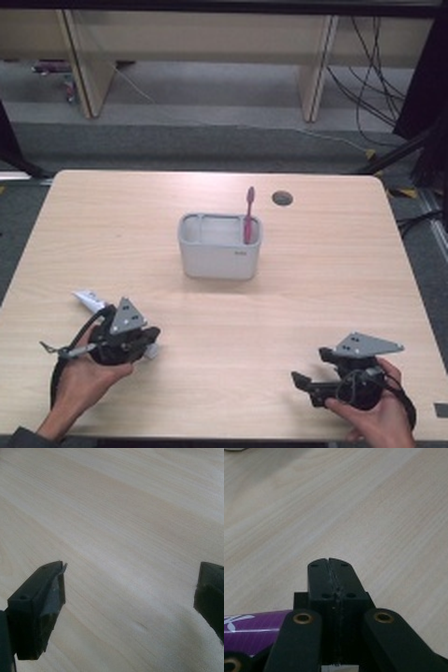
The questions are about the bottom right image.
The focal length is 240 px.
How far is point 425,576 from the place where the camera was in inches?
5.76

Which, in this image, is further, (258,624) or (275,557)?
(275,557)

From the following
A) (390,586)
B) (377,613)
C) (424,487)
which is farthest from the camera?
(424,487)

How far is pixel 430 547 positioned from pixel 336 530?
0.195 feet

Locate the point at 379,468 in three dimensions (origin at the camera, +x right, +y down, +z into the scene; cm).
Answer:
(3.2, -7.0, 18.9)

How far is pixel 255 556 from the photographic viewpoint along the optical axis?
146mm

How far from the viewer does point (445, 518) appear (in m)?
0.169

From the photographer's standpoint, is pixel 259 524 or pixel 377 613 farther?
pixel 259 524

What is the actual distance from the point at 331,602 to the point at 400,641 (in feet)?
0.079

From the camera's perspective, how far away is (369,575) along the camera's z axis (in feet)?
0.473

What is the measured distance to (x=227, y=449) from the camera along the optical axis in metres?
0.190

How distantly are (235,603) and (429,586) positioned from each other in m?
0.110

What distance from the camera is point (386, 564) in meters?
0.149

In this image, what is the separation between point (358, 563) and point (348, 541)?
0.055 feet

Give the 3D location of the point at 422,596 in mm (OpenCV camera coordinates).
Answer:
(48, 20, 140)

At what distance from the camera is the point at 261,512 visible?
6.41 inches

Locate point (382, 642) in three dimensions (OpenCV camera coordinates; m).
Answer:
(0.012, 0.021, 0.062)

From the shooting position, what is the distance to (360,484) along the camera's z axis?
0.590 ft

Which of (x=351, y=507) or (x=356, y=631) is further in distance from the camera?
(x=351, y=507)

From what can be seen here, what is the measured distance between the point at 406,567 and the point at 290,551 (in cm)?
7.1

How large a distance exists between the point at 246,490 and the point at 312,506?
5.1 cm

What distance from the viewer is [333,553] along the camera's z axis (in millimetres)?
150

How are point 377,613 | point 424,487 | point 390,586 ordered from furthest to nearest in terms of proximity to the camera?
point 424,487, point 390,586, point 377,613
